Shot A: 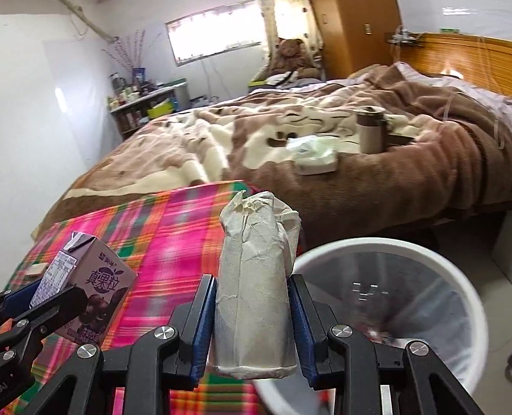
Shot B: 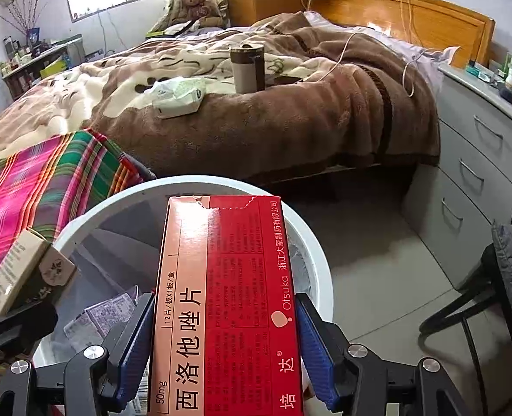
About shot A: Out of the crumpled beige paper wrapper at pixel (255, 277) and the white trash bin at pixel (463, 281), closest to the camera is the crumpled beige paper wrapper.
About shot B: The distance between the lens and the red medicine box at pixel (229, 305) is 10.1cm.
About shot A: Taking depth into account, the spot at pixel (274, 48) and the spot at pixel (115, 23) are 176.3cm apart.
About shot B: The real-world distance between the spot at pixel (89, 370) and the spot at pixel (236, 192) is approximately 20.1cm.
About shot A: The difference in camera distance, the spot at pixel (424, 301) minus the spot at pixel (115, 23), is -174.5cm.
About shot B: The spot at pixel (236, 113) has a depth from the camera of 53.8cm.
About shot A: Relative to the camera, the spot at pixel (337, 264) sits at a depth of 30.5cm.
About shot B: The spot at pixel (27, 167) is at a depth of 32.0cm.
